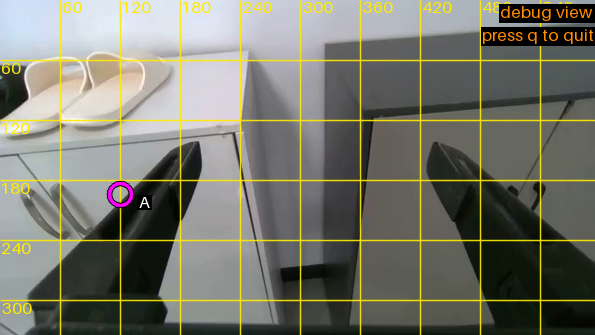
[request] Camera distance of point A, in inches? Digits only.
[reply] 16.0
